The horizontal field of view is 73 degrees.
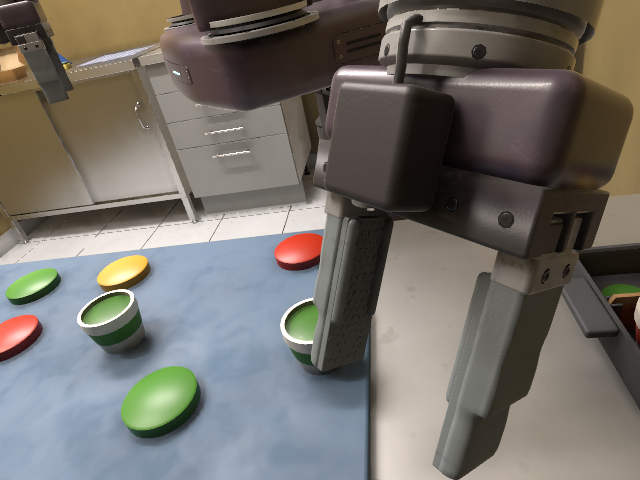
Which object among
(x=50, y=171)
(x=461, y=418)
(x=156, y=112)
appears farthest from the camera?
(x=50, y=171)

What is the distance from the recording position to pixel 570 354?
0.913ft

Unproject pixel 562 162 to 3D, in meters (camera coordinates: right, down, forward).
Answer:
(0.063, -0.020, 0.112)

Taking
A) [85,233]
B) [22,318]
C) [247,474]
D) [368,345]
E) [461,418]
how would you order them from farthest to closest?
[85,233] > [22,318] > [368,345] > [247,474] > [461,418]

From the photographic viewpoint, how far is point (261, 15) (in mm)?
419

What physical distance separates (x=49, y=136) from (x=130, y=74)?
60.1 cm

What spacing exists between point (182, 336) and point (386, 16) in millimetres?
283

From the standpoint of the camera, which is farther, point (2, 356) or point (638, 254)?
point (2, 356)

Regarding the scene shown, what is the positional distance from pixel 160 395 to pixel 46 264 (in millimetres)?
311

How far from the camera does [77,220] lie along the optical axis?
286.7cm

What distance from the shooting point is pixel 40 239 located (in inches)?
107.09

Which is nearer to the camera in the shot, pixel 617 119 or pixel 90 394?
pixel 617 119

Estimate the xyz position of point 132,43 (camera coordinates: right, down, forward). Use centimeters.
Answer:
(-109.3, -114.5, 254.3)

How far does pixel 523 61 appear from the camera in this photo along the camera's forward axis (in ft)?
0.40

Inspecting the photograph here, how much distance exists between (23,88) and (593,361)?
258.2 centimetres

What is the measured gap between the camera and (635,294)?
264mm

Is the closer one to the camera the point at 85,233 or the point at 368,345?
the point at 368,345

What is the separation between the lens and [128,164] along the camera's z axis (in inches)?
92.68

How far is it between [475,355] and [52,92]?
729mm

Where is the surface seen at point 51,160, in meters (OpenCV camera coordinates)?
(-1.454, -0.431, 2.363)

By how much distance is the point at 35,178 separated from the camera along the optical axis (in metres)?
2.44

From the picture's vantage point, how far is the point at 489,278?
0.14 metres

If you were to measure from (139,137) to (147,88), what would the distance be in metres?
0.27
